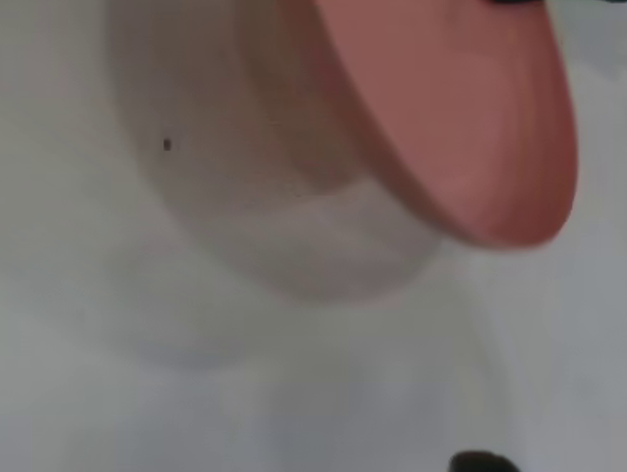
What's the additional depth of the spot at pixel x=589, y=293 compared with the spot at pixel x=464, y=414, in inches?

2.8 inches

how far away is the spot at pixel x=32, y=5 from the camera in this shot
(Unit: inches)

11.0 inches

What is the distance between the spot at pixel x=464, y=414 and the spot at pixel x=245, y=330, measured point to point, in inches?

3.4 inches

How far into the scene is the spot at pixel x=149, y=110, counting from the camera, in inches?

11.6 inches

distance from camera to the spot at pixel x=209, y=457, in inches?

10.9 inches

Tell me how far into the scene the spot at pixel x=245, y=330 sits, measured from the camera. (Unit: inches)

11.5 inches

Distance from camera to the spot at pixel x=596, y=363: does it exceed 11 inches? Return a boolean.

true

